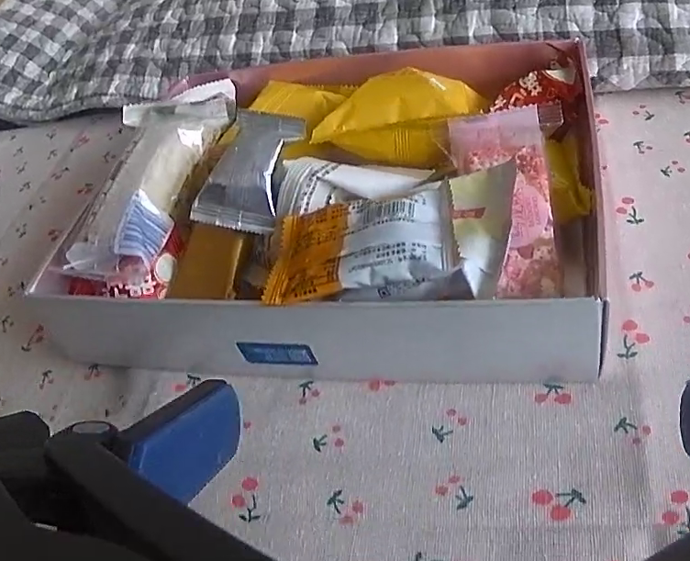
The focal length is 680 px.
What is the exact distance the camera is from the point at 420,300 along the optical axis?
0.24 m

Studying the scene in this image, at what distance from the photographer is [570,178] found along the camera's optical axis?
0.29 meters

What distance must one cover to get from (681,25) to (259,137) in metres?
0.25

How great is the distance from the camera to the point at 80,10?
24.67 inches

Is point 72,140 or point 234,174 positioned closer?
point 234,174

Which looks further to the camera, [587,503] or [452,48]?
[452,48]

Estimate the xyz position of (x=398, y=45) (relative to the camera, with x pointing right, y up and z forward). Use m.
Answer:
(0.032, 0.148, 0.414)

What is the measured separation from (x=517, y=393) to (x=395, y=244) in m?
0.07

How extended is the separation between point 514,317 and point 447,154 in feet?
0.31

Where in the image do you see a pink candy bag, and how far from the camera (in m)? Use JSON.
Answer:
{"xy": [512, 172], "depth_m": 0.249}

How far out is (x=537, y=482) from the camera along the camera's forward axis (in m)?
0.22

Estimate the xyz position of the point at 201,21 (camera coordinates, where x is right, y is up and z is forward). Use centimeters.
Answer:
(-11.4, 19.1, 48.4)

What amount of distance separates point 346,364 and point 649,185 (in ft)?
0.57

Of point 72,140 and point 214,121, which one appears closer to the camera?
point 214,121

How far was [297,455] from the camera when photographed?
10.02 inches

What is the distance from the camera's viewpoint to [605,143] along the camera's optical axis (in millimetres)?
341

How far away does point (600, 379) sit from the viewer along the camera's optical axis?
242mm

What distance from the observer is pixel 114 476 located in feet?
0.27
